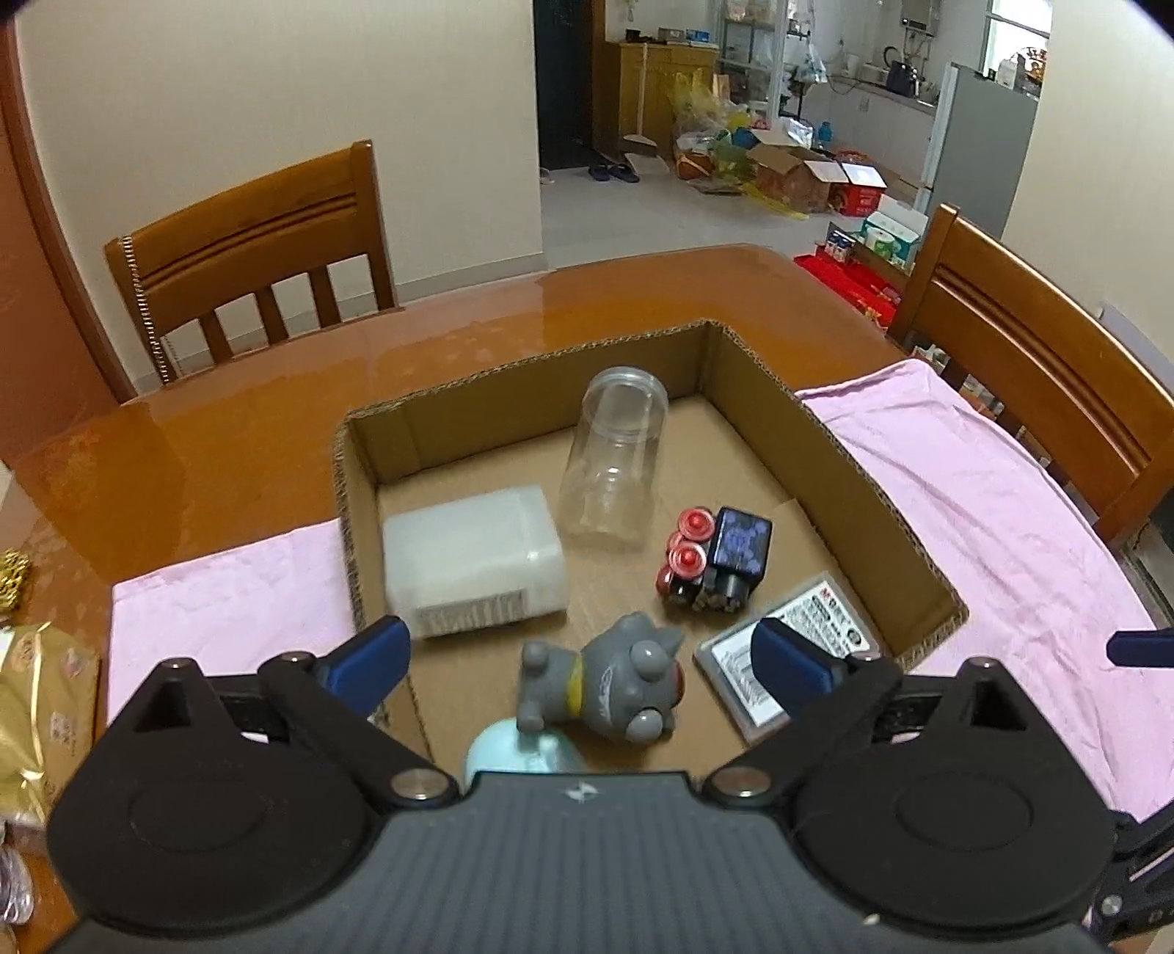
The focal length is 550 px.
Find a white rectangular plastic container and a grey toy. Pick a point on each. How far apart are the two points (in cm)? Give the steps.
White rectangular plastic container: at (478, 561), depth: about 23.9 cm
Grey toy: at (625, 684), depth: about 20.9 cm
Difference across the image: about 7.8 cm
Depth difference = 23.9 - 20.9 = 3.0 cm
Straight-line distance = sqrt(difference across the image^2 + depth difference^2) = sqrt(7.8^2 + 3.0^2) = 8.4 cm
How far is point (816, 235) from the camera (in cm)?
243.0
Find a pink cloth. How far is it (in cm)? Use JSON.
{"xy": [1045, 594], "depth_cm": 27.5}
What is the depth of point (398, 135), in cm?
146.0
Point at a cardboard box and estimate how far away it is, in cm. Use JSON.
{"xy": [797, 177], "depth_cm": 246.6}
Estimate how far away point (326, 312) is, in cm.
67.0
